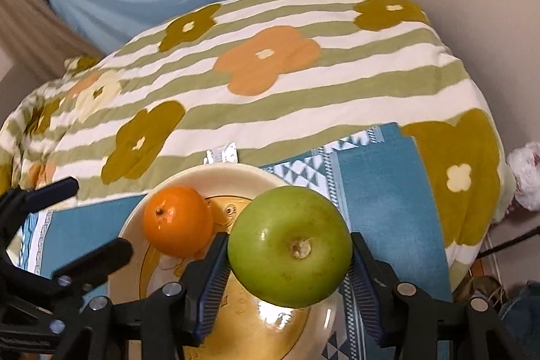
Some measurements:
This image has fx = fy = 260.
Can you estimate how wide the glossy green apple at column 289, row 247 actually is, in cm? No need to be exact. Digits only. 5
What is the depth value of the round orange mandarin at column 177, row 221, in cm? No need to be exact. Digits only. 18
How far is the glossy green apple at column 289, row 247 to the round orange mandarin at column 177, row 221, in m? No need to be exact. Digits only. 0.12
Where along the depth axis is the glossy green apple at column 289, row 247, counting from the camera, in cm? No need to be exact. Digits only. 9
